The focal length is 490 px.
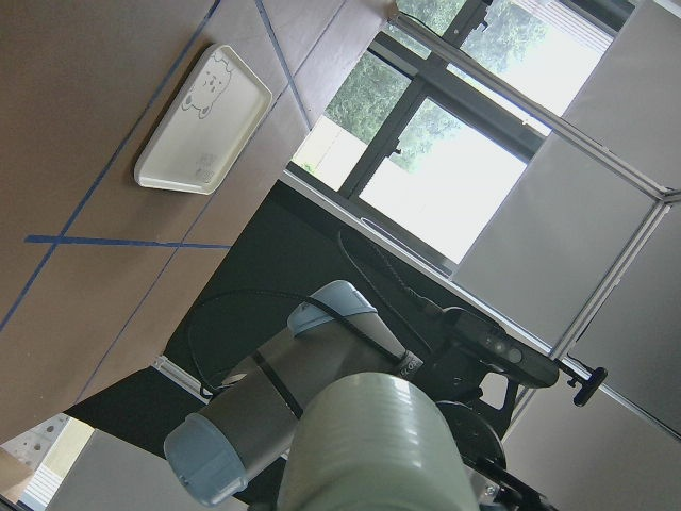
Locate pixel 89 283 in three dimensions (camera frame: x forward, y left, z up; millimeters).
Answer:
(739, 375, -38)

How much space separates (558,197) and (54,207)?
2.449 meters

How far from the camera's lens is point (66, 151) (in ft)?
1.665

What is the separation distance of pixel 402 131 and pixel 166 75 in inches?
90.93

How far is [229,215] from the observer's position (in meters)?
1.176

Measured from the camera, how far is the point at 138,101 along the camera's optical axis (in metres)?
0.568

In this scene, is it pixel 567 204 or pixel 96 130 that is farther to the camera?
pixel 567 204

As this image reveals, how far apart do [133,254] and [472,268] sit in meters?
2.053

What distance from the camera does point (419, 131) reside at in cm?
277.2

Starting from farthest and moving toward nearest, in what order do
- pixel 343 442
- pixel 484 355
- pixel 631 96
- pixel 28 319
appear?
pixel 631 96 → pixel 28 319 → pixel 484 355 → pixel 343 442

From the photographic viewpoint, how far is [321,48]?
3.397 ft

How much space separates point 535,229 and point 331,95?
1600 mm

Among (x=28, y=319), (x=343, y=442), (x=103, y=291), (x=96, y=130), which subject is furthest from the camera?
(x=103, y=291)

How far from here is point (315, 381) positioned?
465 mm

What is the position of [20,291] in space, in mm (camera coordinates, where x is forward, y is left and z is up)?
(585, 379, -39)

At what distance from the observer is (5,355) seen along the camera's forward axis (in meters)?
0.644

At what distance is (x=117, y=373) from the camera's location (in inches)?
45.39

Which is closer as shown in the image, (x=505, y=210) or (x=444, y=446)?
(x=444, y=446)

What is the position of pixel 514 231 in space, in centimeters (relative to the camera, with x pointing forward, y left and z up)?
(256.0, -89.6, 13.9)

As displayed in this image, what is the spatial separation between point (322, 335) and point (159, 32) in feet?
1.190

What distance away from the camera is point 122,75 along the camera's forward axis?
1.689ft

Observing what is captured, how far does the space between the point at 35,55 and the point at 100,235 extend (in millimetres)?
320

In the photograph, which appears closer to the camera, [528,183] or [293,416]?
[293,416]
